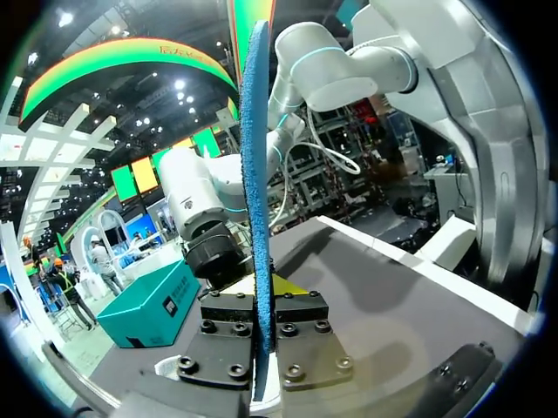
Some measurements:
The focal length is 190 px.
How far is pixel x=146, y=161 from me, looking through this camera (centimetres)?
Estimated at 568.2 cm.
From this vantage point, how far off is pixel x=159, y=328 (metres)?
Somewhere near 0.342 m.
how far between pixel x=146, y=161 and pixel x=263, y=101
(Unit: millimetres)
That's roughly 7613 mm.
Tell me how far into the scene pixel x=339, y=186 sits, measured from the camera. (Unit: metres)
2.558 m or so.
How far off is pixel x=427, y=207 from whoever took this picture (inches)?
About 61.4 in from the camera.
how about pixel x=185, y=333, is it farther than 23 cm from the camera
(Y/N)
Y
